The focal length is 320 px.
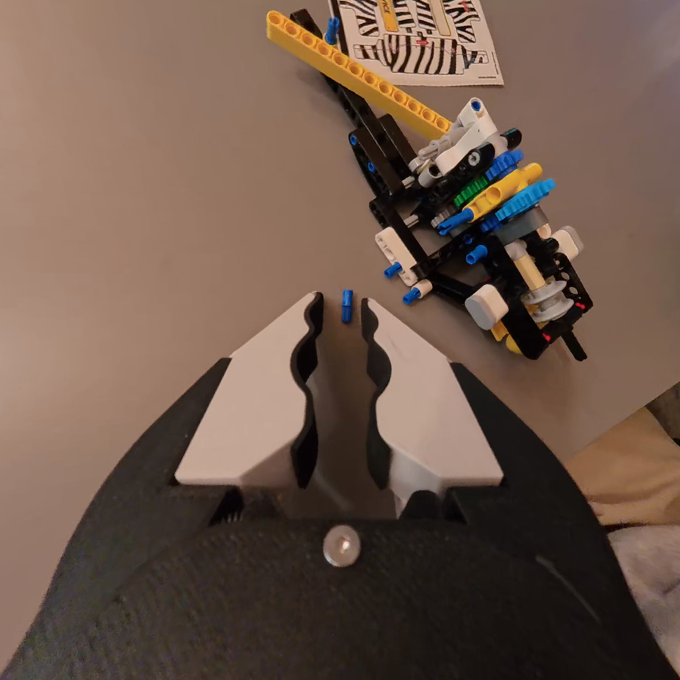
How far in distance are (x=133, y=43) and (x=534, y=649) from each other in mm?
241

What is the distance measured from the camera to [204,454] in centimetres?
7.0

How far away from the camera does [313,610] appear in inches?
1.77

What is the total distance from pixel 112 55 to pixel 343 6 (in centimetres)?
12.6

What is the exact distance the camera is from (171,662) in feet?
0.135

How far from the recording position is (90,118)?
139 millimetres

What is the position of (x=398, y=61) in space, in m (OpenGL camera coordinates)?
(0.034, 0.163, -0.179)

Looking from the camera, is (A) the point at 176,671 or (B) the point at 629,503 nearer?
(A) the point at 176,671

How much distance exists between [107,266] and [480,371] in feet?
0.604

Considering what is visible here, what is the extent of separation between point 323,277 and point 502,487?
118 mm

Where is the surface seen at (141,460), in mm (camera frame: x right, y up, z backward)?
(-42, -25, -69)

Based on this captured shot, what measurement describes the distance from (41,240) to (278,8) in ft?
0.550

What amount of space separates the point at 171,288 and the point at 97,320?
3.0cm

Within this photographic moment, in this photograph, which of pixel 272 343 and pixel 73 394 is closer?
pixel 272 343

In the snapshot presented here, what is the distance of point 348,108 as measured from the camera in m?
0.157

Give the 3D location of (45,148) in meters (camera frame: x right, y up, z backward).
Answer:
(-0.124, 0.081, -0.134)

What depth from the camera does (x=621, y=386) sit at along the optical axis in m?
0.190

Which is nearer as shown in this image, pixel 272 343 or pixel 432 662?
pixel 432 662

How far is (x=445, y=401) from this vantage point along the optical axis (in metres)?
0.082

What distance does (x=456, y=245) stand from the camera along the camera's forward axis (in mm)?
146

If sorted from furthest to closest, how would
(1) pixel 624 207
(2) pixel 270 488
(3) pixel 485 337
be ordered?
(1) pixel 624 207, (3) pixel 485 337, (2) pixel 270 488

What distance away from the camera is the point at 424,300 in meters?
0.167

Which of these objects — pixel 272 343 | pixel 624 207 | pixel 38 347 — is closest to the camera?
pixel 272 343
